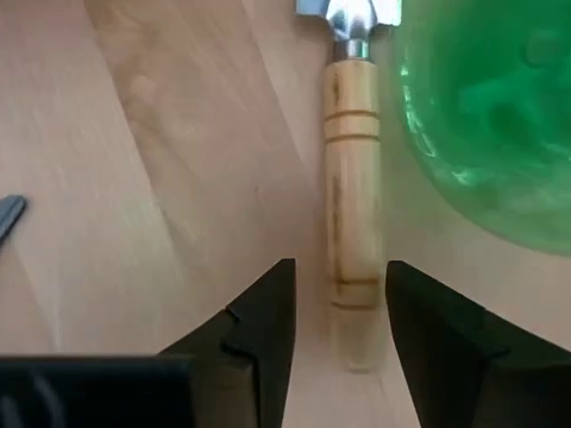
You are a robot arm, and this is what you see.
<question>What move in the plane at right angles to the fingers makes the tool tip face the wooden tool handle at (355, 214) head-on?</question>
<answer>Shift 0.3 cm right and 1.5 cm up.</answer>
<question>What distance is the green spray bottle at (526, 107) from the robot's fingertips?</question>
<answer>roughly 8.1 cm</answer>
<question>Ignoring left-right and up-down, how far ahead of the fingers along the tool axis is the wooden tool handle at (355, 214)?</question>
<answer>About 1.1 cm.</answer>
